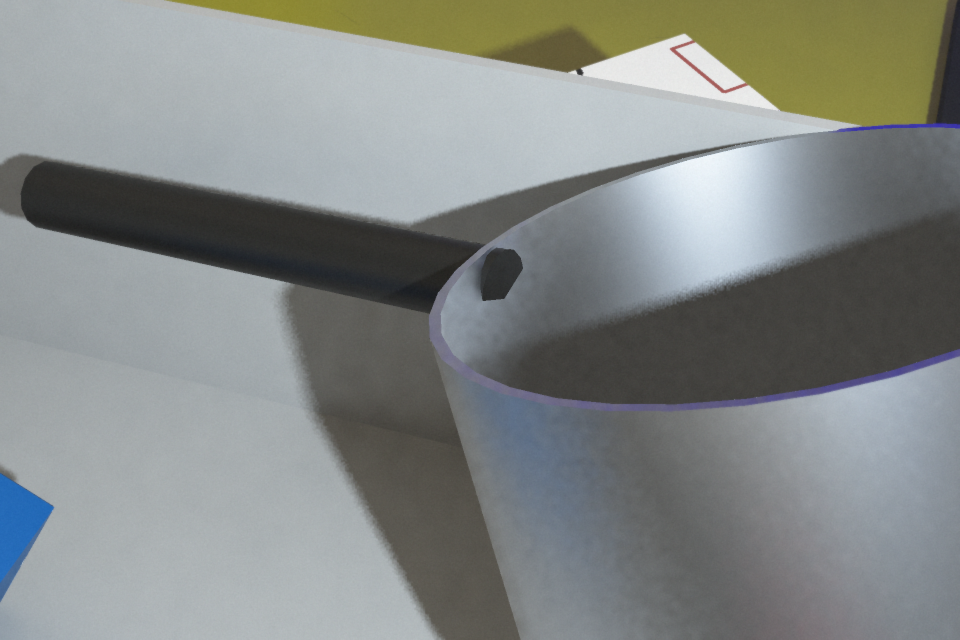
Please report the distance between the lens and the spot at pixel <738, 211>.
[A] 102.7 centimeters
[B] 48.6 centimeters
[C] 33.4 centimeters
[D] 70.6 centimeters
B
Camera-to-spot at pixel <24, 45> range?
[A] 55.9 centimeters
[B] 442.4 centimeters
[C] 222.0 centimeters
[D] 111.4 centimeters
A
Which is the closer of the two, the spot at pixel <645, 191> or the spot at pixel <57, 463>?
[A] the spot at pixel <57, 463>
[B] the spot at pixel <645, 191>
B
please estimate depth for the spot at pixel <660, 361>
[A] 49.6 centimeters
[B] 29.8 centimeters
A
